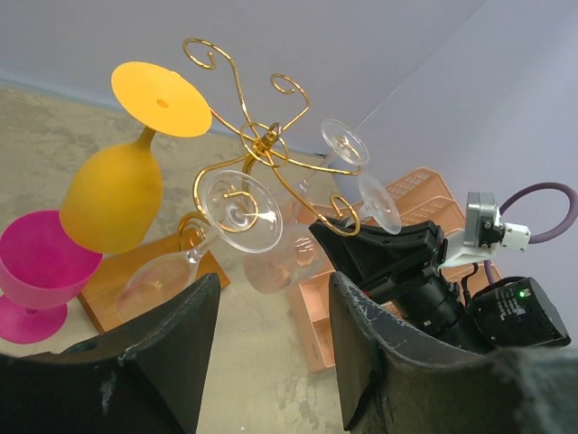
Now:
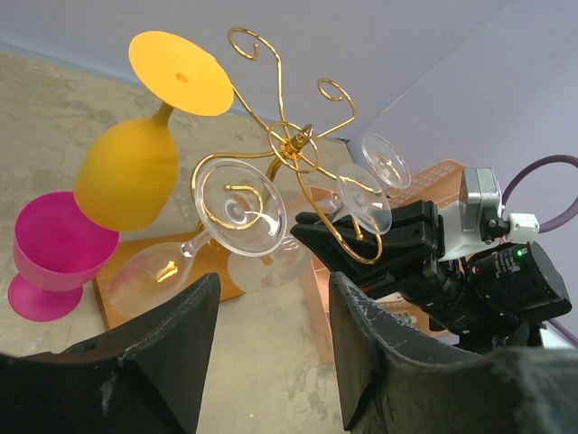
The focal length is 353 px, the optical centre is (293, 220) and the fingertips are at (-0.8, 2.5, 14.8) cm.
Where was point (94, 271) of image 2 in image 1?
[79, 286]
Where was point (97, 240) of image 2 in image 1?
[81, 258]
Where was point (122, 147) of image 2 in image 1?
[108, 171]
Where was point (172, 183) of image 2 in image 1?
[157, 202]
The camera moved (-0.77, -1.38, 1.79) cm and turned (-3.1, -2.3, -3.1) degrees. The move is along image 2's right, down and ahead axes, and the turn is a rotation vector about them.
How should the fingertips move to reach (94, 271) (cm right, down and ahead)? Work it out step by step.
Match in image 1: (79, 286)
Lens distortion: small
Corrected for the turn = (79, 286) rotated by (3.1, 2.3, 3.1) degrees = (97, 254)
Disparity in y = 254 - 271 = -17 px
Pixels from centre = 254 - 220 = 34 px
Depth = (focal length · move down - pixels from centre · move ahead) / disparity = (353 · (-1.38) - 34 · 1.79) / (-17) = (-487.14 - 60.86) / (-17) = -548 / (-17) = 32.2 cm
Right of the camera ≈ -18.4 cm
Down from the camera ≈ 4.8 cm
Offset = (right, down, depth) - fingertips = (-18.4, 4.8, 32.2) - (-0.8, 2.5, 14.8) = (-17.6, 2.3, 17.4) cm
Between the fingers? no
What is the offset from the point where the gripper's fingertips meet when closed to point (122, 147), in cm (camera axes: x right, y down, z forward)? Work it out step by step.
Match in image 1: (108, 171)
Lens distortion: small
Corrected for the turn = (108, 171) rotated by (3.1, 2.3, 3.1) degrees = (127, 143)
Disparity in x = 127 - 122 = 5 px, too small to triangulate
Depth ≈ 27.3 cm
Right of the camera ≈ -13.4 cm
Down from the camera ≈ -5.6 cm
Offset = (right, down, depth) - fingertips = (-13.4, -5.6, 27.3) - (-0.8, 2.5, 14.8) = (-12.6, -8.1, 12.5) cm
Between the fingers? no
